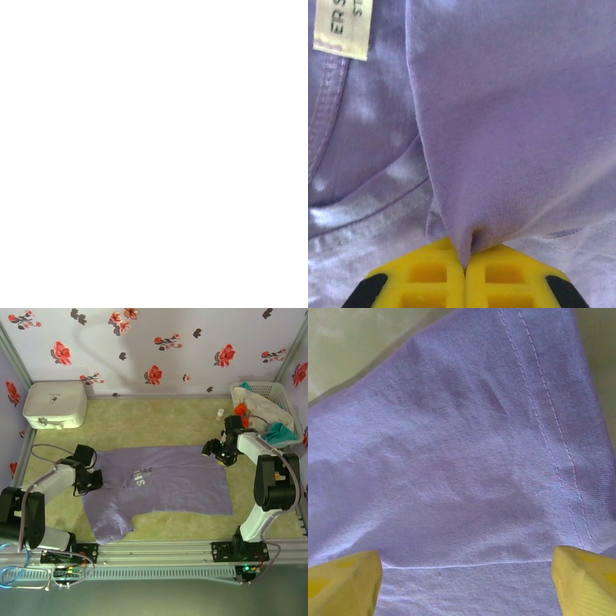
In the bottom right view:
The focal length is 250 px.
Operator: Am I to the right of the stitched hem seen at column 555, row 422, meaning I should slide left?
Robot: No.
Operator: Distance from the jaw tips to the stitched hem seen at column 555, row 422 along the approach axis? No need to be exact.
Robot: 0.03 meters from the fingertips.
